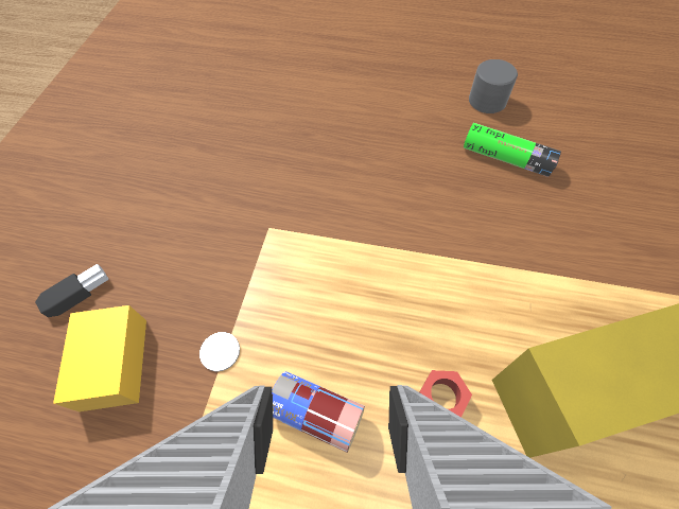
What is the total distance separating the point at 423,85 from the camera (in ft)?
1.30

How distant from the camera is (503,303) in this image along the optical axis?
11.14 inches

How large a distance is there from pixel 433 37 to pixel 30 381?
1.470ft

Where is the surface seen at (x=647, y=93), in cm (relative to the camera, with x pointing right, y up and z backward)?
(27.7, 14.5, -38.2)

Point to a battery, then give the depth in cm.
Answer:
[316, 410], 22.7 cm

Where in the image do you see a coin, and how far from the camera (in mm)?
[220, 351], 269 mm

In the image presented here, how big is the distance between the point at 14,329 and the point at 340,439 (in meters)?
0.23

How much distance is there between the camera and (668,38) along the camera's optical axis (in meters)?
0.42

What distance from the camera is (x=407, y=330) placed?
275 mm

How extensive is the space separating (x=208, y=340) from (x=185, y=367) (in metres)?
0.02

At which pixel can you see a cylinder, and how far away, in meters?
[492,86], 0.350 meters

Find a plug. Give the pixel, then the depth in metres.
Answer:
(70,292), 0.282 metres

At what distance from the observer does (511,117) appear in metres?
0.37

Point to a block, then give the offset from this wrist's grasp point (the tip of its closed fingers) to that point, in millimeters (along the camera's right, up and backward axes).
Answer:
(593,383), offset (120, -8, -54)

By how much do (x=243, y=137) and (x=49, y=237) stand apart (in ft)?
0.55

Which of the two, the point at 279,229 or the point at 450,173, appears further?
the point at 450,173

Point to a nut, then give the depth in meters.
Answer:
[453, 384], 0.248 meters

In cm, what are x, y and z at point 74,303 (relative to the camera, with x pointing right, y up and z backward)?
(-18.0, -3.4, -28.8)

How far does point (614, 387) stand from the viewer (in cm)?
19.4

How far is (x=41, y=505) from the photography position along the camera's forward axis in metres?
0.23

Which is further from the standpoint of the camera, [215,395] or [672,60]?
[672,60]

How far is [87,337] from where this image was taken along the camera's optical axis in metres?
0.25

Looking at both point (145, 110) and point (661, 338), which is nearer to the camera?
point (661, 338)
